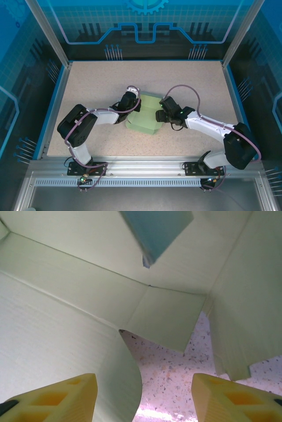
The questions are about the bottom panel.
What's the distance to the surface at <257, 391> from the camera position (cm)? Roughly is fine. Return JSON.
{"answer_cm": 7}
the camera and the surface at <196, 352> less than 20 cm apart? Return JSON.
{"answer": true}
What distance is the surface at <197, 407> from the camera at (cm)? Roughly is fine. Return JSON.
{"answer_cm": 9}
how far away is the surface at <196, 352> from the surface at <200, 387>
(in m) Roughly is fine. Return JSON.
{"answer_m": 0.06}
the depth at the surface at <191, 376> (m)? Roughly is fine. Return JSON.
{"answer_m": 0.14}
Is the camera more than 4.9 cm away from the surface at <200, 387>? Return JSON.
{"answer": true}
